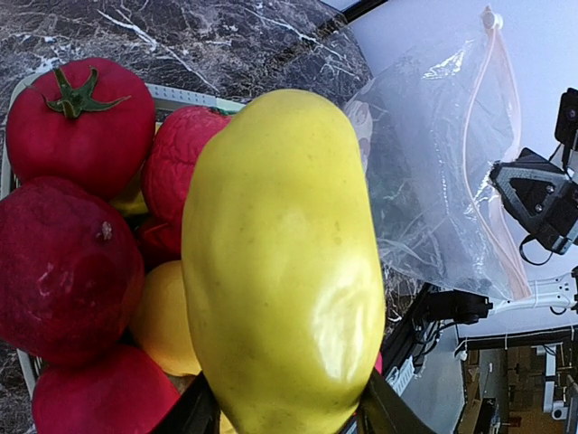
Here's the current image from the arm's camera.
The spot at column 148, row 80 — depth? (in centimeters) 27.0
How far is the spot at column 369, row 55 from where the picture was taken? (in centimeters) 75.9
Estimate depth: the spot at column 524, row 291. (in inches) 7.2
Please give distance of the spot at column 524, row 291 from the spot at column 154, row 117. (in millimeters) 275
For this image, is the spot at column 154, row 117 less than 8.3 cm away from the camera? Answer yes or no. no
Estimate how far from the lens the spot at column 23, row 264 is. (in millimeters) 71
